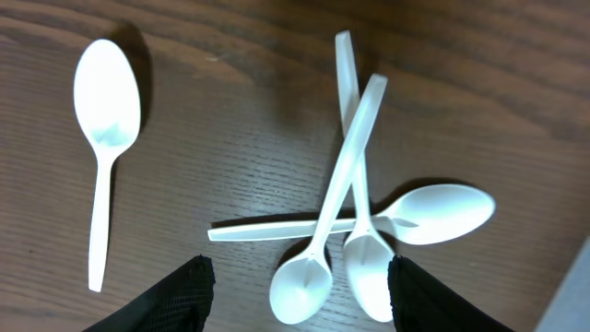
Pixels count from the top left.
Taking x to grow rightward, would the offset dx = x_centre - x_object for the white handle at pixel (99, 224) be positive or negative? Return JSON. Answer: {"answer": "positive"}
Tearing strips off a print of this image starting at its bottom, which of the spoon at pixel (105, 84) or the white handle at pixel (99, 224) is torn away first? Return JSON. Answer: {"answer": "the white handle"}
